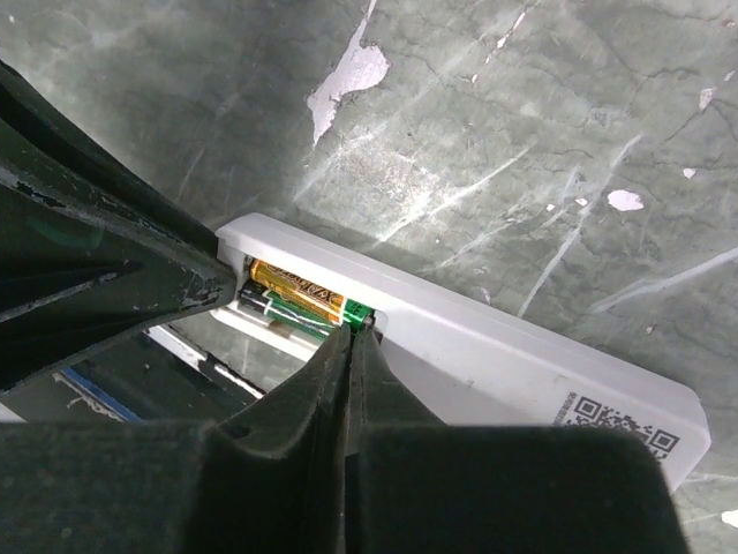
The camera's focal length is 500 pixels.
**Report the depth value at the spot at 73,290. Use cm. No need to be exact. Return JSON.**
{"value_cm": 12}

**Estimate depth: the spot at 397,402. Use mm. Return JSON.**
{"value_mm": 88}

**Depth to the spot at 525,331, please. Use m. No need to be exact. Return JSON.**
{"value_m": 0.14}

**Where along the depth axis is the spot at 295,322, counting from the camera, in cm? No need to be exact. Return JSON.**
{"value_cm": 16}

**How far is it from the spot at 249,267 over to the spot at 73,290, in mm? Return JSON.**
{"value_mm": 53}

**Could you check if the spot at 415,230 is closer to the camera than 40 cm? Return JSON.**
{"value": true}

